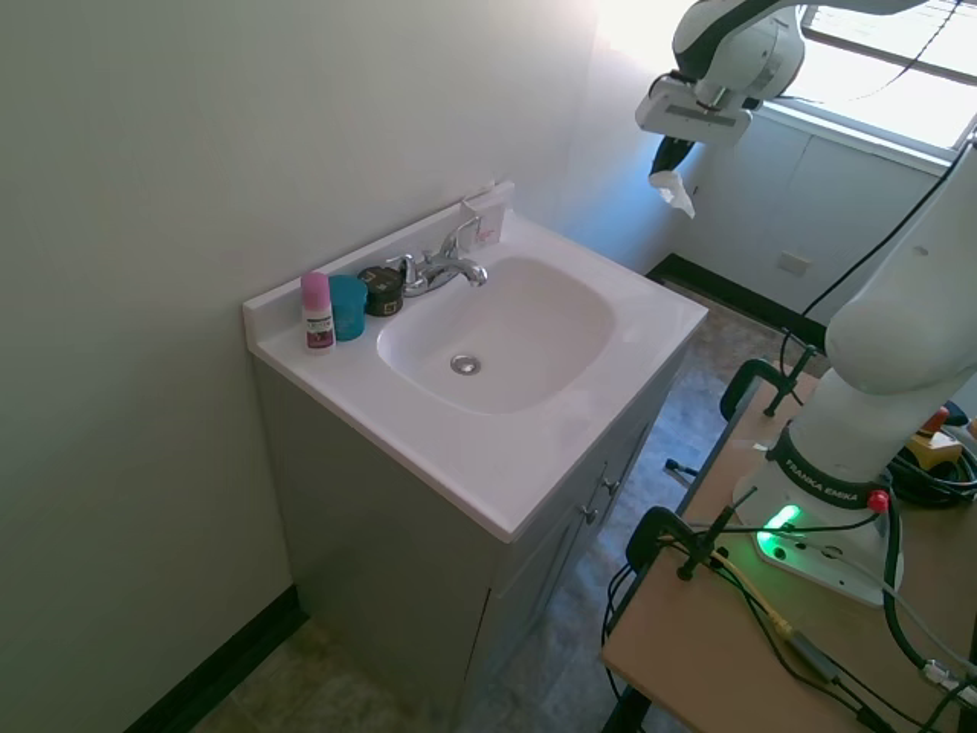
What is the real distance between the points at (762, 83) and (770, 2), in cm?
14.6
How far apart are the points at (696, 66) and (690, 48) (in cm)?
2.5
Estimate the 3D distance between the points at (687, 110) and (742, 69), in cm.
16.7
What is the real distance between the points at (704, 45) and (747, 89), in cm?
10.4
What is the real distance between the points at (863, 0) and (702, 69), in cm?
20.8
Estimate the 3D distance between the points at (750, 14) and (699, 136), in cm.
30.5
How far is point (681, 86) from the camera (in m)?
0.948
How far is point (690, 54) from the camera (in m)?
0.801
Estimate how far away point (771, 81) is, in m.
0.820
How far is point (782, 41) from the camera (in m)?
0.796
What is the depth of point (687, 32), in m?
0.799
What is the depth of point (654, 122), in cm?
97.7
